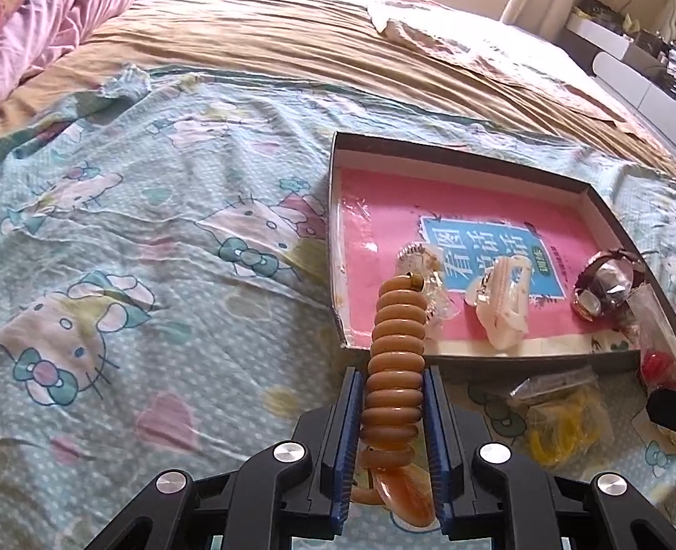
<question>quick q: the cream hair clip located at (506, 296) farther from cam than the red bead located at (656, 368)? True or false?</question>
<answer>true</answer>
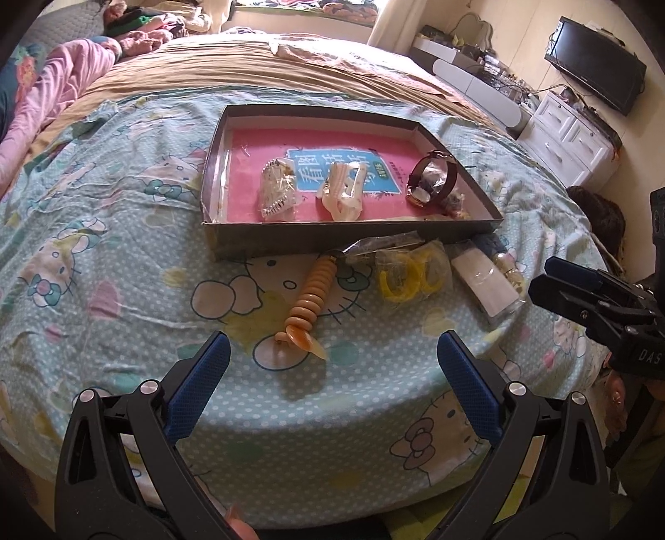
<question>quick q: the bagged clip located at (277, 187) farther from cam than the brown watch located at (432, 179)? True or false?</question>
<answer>false</answer>
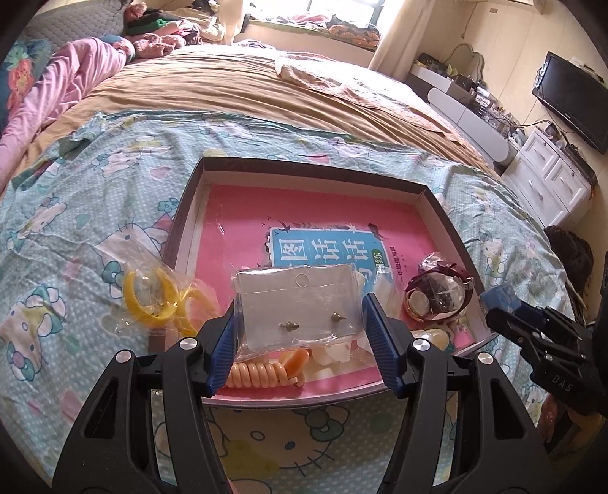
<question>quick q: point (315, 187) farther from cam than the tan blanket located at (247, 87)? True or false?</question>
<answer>false</answer>
